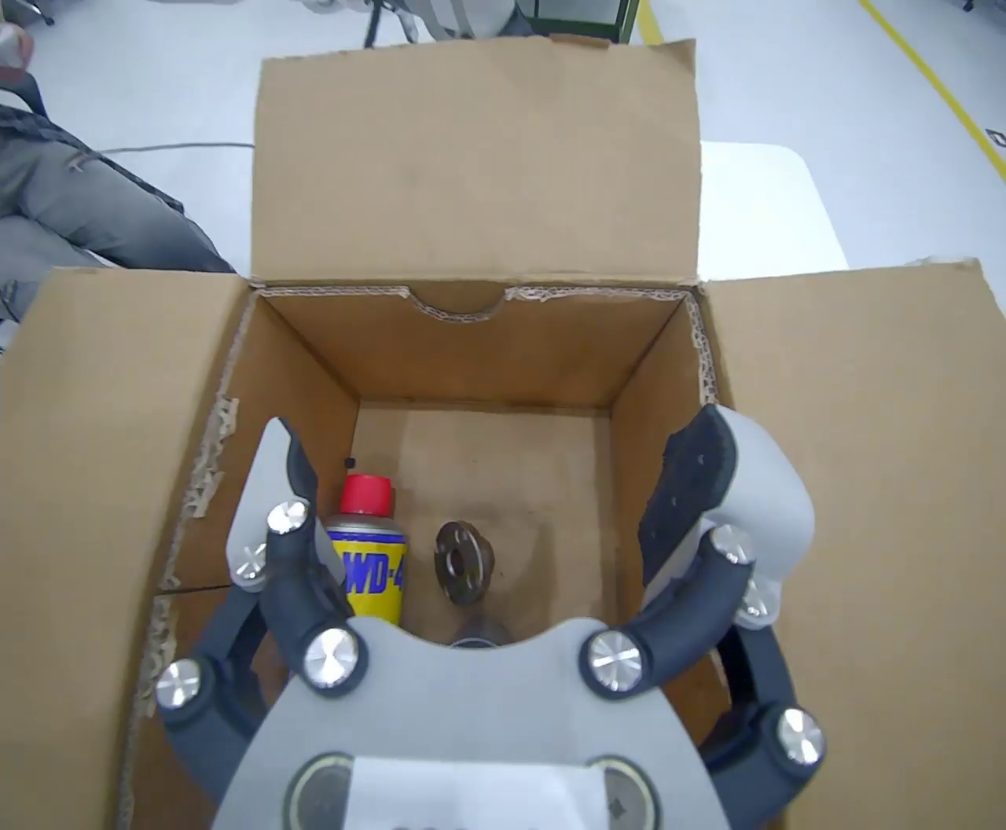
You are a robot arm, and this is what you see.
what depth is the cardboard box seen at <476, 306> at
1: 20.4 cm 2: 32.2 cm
1

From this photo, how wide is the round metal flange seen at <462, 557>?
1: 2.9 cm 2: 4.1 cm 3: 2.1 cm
2

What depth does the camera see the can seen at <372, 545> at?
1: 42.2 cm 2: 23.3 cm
2

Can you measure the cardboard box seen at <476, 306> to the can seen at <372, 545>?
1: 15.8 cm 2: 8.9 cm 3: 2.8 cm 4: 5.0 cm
1

